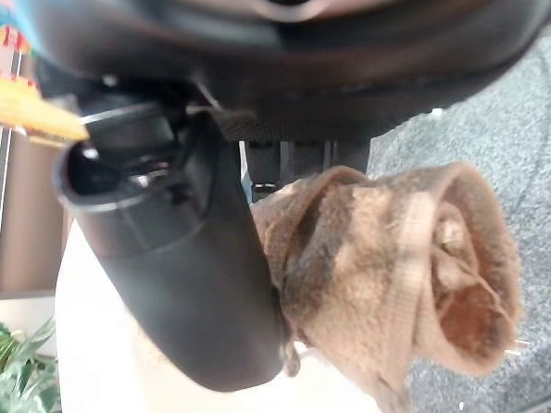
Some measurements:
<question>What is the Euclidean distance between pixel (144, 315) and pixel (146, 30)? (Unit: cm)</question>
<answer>5.7 cm</answer>
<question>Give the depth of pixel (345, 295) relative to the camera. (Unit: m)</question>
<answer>0.075 m</answer>
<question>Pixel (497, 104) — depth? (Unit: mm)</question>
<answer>407 mm</answer>
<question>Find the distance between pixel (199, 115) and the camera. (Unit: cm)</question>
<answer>5.8 cm</answer>
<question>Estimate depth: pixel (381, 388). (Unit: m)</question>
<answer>0.076 m</answer>
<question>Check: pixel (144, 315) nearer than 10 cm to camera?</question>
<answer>yep</answer>
